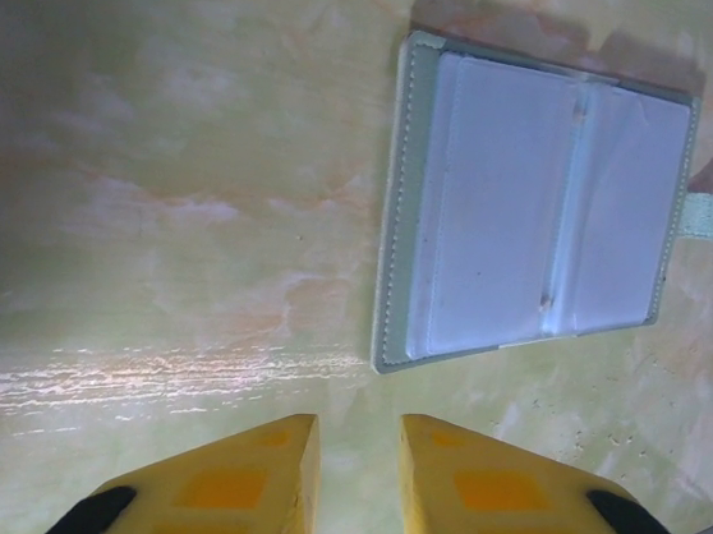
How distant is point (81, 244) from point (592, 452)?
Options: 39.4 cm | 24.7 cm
24.7 cm
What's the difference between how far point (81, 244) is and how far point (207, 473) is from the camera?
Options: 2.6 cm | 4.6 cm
4.6 cm
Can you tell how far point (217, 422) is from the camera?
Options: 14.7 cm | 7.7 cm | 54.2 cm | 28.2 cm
14.7 cm
